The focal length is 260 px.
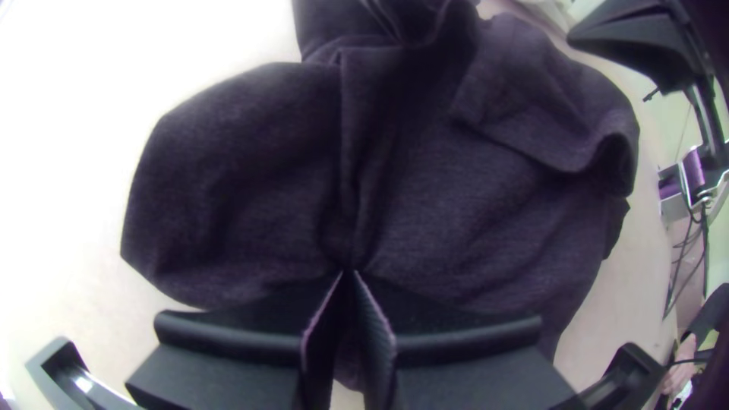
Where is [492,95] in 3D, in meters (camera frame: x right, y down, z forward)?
(0.067, -0.053, 0.098)

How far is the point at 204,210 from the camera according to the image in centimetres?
9.5

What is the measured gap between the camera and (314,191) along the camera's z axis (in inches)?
3.97

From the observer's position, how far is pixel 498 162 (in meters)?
0.096

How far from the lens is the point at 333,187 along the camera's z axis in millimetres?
102

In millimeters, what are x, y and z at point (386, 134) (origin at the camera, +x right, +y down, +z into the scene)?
(16, -29, 99)

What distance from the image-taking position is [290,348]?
3.8 cm

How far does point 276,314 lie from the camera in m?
0.053

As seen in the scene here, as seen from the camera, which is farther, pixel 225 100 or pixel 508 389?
pixel 225 100

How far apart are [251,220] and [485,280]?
0.320ft

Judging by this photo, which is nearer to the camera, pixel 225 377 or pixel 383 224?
pixel 225 377

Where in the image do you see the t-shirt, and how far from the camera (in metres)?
(471, 190), 0.096 metres

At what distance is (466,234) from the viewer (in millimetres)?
95

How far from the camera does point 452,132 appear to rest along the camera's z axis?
3.95 inches

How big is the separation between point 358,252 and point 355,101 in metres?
0.058

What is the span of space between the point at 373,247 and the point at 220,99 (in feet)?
0.268

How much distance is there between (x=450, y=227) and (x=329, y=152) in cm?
5.6
